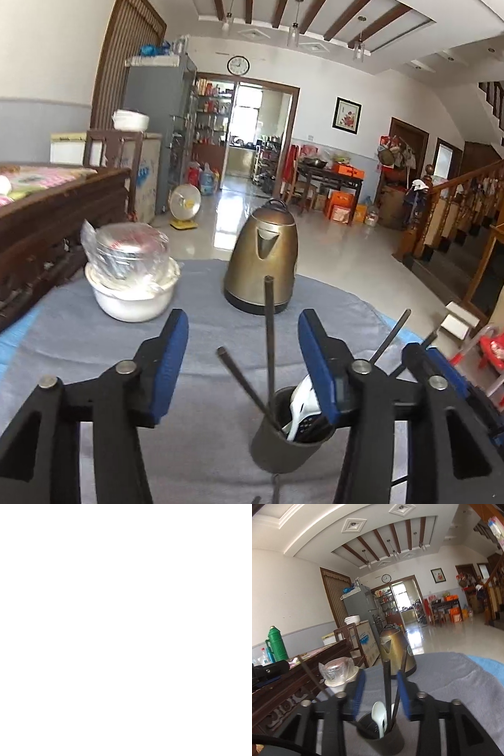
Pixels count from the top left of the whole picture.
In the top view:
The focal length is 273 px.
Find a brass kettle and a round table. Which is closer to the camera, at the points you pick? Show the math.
Brass kettle: at (262, 259), depth ≈ 51.6 cm
Round table: at (86, 344), depth ≈ 36.4 cm
Depths: 36.4 < 51.6
Closer: round table
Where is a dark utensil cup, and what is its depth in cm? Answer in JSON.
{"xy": [286, 445], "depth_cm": 20.7}
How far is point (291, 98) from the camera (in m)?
3.693
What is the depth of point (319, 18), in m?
2.280
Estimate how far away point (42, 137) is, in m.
1.309
